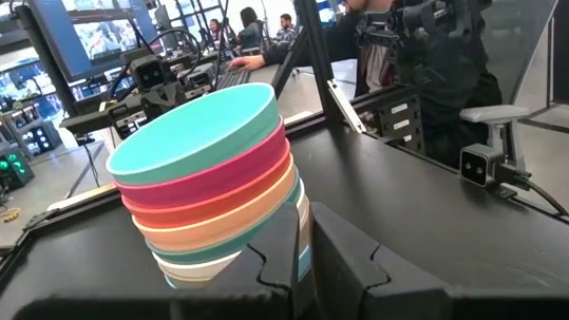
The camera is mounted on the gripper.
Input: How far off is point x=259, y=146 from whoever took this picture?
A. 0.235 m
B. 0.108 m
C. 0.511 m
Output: A.
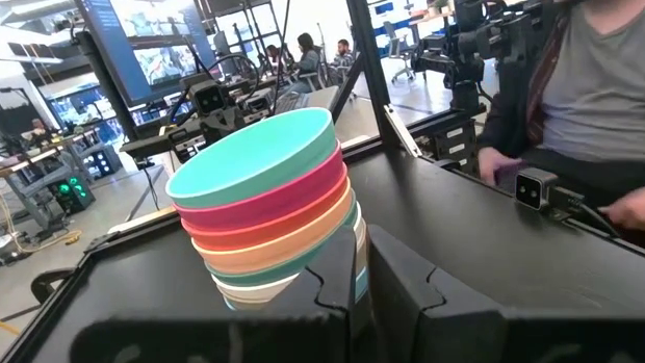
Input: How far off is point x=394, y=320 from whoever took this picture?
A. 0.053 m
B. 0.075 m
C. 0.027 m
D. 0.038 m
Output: B.
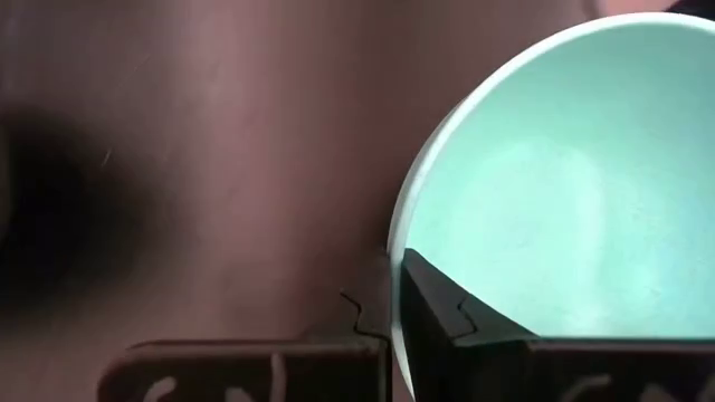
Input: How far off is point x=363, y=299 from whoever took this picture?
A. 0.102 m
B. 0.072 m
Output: B.
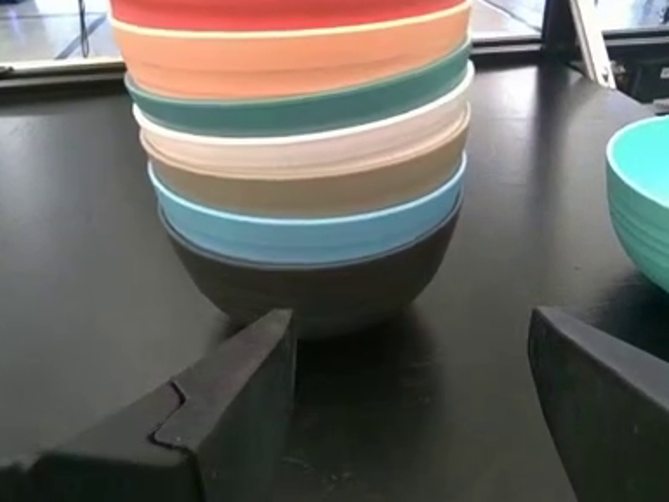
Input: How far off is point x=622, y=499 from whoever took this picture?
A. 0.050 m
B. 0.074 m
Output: B.
